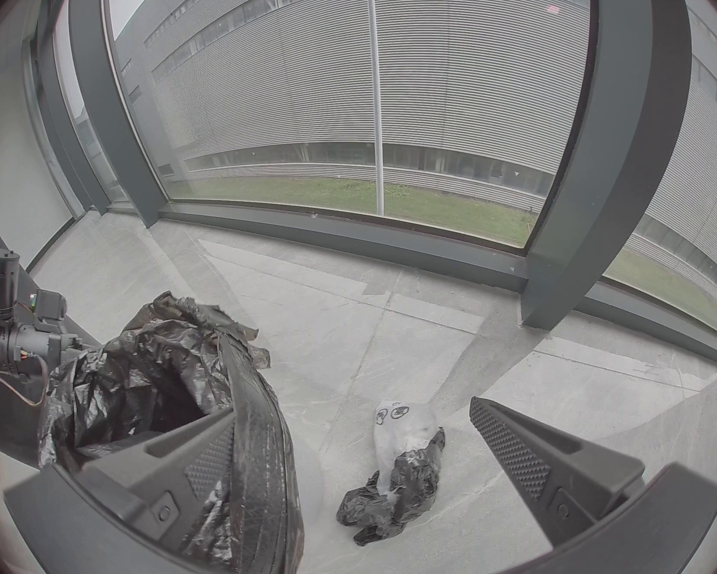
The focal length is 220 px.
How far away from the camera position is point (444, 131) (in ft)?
1.11

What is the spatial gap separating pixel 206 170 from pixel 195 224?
0.21 m

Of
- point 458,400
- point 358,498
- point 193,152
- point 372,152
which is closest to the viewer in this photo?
point 358,498

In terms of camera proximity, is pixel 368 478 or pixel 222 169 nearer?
pixel 368 478

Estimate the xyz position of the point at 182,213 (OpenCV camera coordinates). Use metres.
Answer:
(-0.698, -0.295, 0.733)

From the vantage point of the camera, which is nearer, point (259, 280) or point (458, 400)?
point (458, 400)

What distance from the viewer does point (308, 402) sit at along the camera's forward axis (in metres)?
0.31

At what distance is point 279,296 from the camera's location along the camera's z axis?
0.46m

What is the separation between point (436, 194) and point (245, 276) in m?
0.47

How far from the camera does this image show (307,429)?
288mm

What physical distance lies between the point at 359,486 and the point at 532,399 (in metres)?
0.29

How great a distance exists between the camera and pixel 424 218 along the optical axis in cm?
47.8

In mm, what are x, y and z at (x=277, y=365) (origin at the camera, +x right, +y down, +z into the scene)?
(-137, 132, 359)

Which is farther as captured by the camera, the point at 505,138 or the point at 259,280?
the point at 259,280

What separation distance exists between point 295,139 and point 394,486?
641 mm

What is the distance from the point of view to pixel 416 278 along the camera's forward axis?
1.487 feet

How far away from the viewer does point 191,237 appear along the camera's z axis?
0.67 m

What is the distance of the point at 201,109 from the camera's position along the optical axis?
460 mm

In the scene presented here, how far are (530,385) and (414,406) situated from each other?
8.39 inches

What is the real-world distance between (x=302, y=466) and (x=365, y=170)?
547mm

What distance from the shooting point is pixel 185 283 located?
0.52 metres

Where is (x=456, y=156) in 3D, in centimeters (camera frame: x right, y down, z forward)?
(18.0, -24.0, 36.1)

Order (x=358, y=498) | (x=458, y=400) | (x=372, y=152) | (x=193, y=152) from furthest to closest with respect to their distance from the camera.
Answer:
(x=193, y=152), (x=372, y=152), (x=458, y=400), (x=358, y=498)
